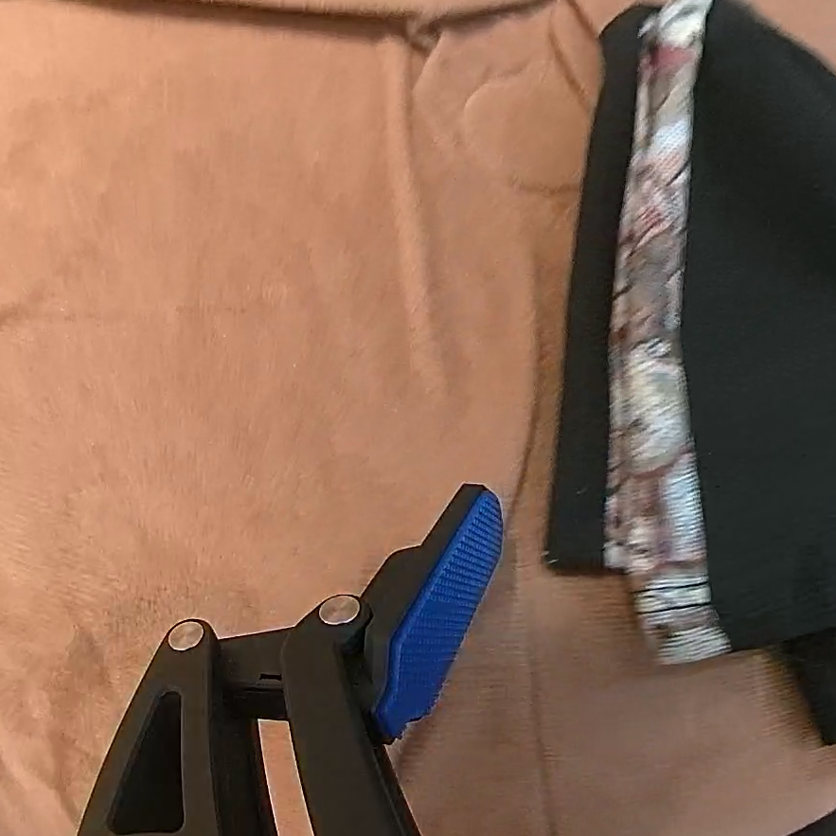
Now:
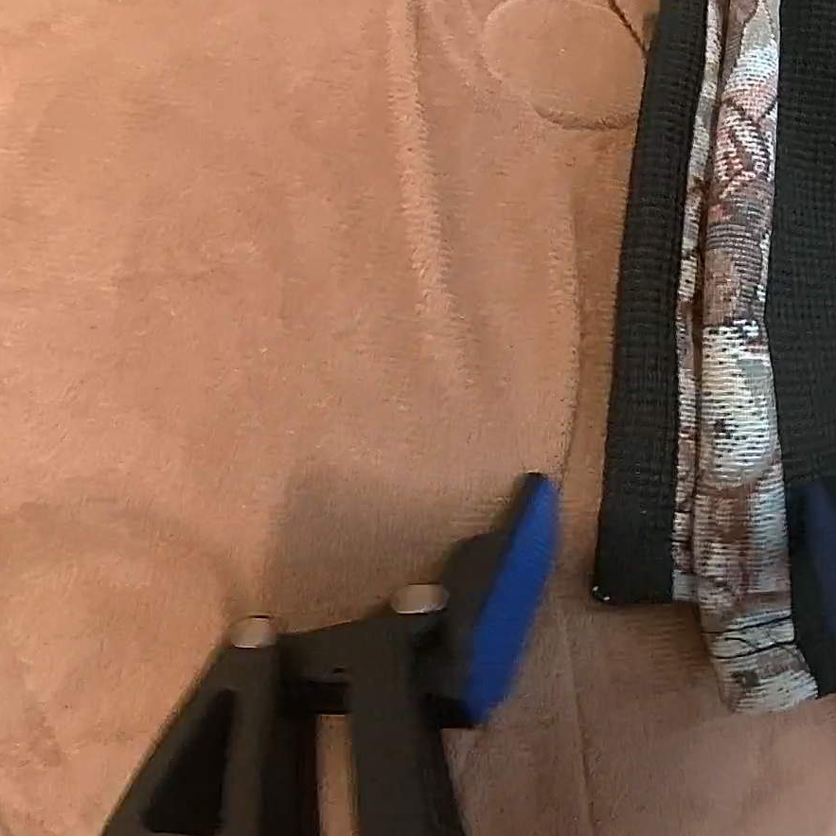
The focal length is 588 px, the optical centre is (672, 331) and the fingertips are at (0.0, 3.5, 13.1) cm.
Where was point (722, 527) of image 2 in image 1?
[642, 505]
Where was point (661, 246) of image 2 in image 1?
[598, 287]
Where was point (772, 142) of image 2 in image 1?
[681, 201]
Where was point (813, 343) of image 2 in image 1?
[729, 359]
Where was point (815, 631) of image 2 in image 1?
[733, 596]
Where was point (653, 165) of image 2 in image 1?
[592, 222]
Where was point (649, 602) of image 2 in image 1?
[586, 567]
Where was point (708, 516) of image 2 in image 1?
[631, 496]
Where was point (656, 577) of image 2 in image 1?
[589, 546]
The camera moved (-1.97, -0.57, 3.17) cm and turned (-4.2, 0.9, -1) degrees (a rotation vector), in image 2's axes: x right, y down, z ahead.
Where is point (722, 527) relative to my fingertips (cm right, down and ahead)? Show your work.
In image 1: (642, 505)
Lens distortion: small
Corrected for the turn = (642, 505) rotated by (4.2, -0.9, 1) degrees = (631, 459)
Parallax in x = 631 - 722 = -91 px
Pixels from centre = 631 - 672 = -41 px
Depth = (focal length × move right - pixels from centre × move ahead) / parallax = (588 × (-1.97) - (-41) × 3.17) / (-91) = (-1158.36 - (-129.97)) / (-91) = -1028.39 / (-91) = 11.3 cm
Right of the camera = (x - centre x) × depth / focal length = (722 - 672) × 11.3 / 588 = 1.0 cm
Down from the camera = (y - centre y) × depth / focal length = (527 - 331) × 11.3 / 588 = 3.8 cm
Offset = (right, down, depth) - fingertips = (1.0, 3.8, 11.3) - (0.0, 3.5, 13.1) = (1.0, 0.3, -1.8) cm
Between the fingers? yes
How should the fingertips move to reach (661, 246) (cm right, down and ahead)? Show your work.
In image 1: (598, 287)
Lens distortion: small
Corrected for the turn = (598, 287) rotated by (4.2, -0.9, 1) degrees = (589, 242)
Parallax in x = 589 - 661 = -72 px
Pixels from centre = 589 - 672 = -83 px
Depth = (focal length × move right - pixels from centre × move ahead) / parallax = (588 × (-1.97) - (-83) × 3.17) / (-72) = (-1158.36 - (-263.11)) / (-72) = -895.25 / (-72) = 12.4 cm
Right of the camera = (x - centre x) × depth / focal length = (661 - 672) × 12.4 / 588 = -0.2 cm
Down from the camera = (y - centre y) × depth / focal length = (246 - 331) × 12.4 / 588 = -1.8 cm
Offset = (right, down, depth) - fingertips = (-0.2, -1.8, 12.4) - (0.0, 3.5, 13.1) = (-0.2, -5.3, -0.7) cm
Between the fingers? no
